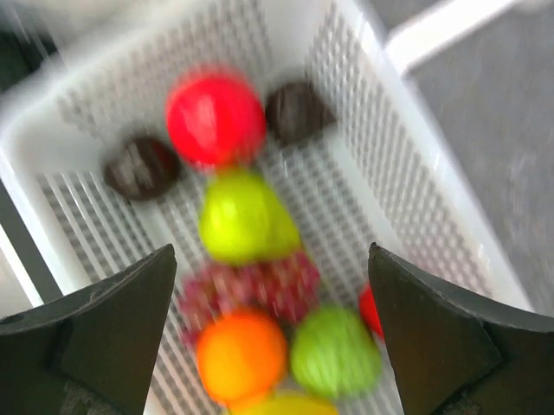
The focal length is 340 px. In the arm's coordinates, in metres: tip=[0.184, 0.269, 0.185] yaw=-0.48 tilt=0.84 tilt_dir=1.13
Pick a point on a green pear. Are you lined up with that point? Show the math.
Green pear: pixel (247, 226)
Where the gripper would land if lowered straight down: (278, 230)
Offset right in the picture ≈ -0.023 m
Offset up in the picture ≈ 0.005 m
Picture right, in the arm's axes = (cos(yaw), sin(yaw)) = (cos(-0.48), sin(-0.48)) = (0.887, -0.462)
Picture up, in the arm's axes = (-sin(yaw), cos(yaw)) = (0.462, 0.887)
Move = offset right * picture right + offset up * picture up = -0.023 * (0.887, -0.462) + 0.005 * (0.462, 0.887) = (-0.018, 0.015) m
New position = tip + move = (0.184, 0.269) + (-0.018, 0.015) = (0.166, 0.284) m
Length of the move = sqrt((-0.018)^2 + 0.015^2) = 0.023 m
Lined up (within 0.02 m)? 0.023 >= 0.02, so no
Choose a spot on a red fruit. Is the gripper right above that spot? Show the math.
Red fruit: pixel (214, 111)
Where the gripper would land if lowered straight down: (278, 230)
Offset right in the picture ≈ -0.045 m
Offset up in the picture ≈ 0.088 m
Picture right, in the arm's axes = (cos(yaw), sin(yaw)) = (cos(-0.48), sin(-0.48)) = (0.887, -0.462)
Picture up, in the arm's axes = (-sin(yaw), cos(yaw)) = (0.462, 0.887)
Move = offset right * picture right + offset up * picture up = -0.045 * (0.887, -0.462) + 0.088 * (0.462, 0.887) = (0.001, 0.099) m
New position = tip + move = (0.184, 0.269) + (0.001, 0.099) = (0.185, 0.368) m
Length of the move = sqrt(0.001^2 + 0.099^2) = 0.099 m
Lined up (within 0.02 m)? 0.099 >= 0.02, so no
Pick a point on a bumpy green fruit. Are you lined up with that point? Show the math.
Bumpy green fruit: pixel (335, 358)
Where the gripper would land if lowered straight down: (278, 230)
Offset right in the picture ≈ 0.041 m
Offset up in the picture ≈ -0.090 m
Picture right, in the arm's axes = (cos(yaw), sin(yaw)) = (cos(-0.48), sin(-0.48)) = (0.887, -0.462)
Picture up, in the arm's axes = (-sin(yaw), cos(yaw)) = (0.462, 0.887)
Move = offset right * picture right + offset up * picture up = 0.041 * (0.887, -0.462) + (-0.090) * (0.462, 0.887) = (-0.005, -0.099) m
New position = tip + move = (0.184, 0.269) + (-0.005, -0.099) = (0.179, 0.170) m
Length of the move = sqrt((-0.005)^2 + (-0.099)^2) = 0.099 m
Lined up (within 0.02 m)? 0.099 >= 0.02, so no
